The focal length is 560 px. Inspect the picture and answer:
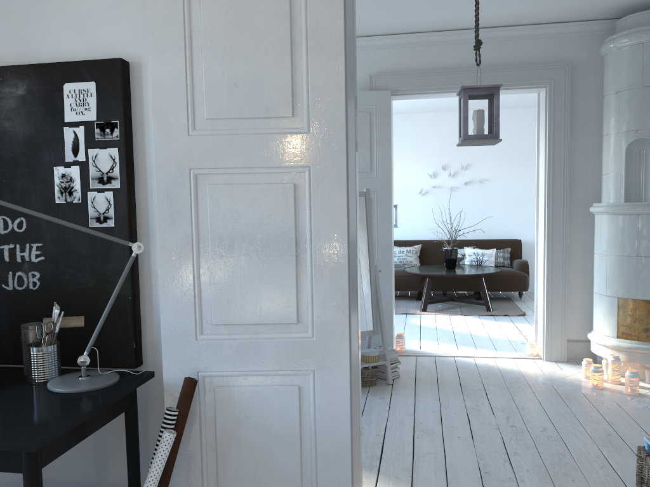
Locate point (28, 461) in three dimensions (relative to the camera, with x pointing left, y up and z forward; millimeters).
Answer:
(781, -547, 1482)

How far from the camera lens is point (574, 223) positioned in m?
4.76

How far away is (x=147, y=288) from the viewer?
218 centimetres

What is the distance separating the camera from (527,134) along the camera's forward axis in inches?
335

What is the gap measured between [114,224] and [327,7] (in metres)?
1.10

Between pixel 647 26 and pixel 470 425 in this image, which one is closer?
pixel 470 425

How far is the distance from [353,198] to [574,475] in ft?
6.01

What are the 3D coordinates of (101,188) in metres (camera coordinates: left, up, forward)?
(0.84, 0.25, 2.12)

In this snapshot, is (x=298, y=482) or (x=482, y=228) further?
(x=482, y=228)

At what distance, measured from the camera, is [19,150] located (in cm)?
216

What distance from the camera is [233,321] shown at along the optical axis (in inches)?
78.2

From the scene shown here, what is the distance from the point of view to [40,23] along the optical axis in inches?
85.3

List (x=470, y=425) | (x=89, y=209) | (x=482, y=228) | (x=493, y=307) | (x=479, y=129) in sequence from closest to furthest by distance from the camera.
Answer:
(x=89, y=209), (x=479, y=129), (x=470, y=425), (x=493, y=307), (x=482, y=228)

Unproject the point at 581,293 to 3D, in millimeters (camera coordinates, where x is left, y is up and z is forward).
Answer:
(-2187, -336, 4795)

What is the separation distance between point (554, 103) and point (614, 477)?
3057 mm

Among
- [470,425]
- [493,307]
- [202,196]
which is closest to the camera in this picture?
[202,196]

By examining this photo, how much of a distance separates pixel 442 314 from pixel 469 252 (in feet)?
5.46

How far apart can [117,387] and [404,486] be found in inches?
59.7

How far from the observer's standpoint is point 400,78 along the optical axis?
4846 millimetres

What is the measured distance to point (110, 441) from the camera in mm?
2262

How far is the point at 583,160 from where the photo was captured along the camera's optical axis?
4706 millimetres

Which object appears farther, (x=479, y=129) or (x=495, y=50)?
(x=495, y=50)

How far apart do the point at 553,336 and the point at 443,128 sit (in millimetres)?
4723
